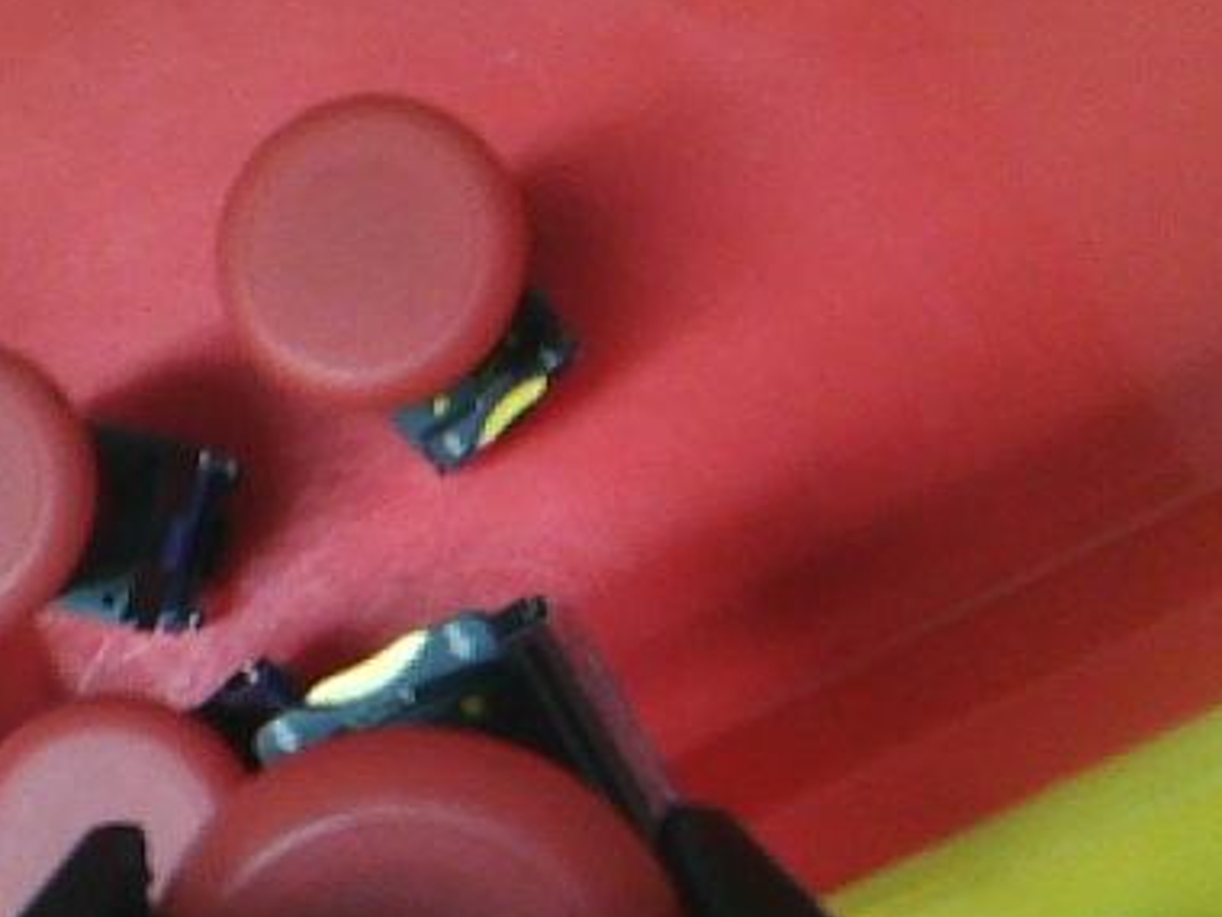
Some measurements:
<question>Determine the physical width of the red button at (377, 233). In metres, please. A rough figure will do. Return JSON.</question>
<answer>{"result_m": 0.04}</answer>
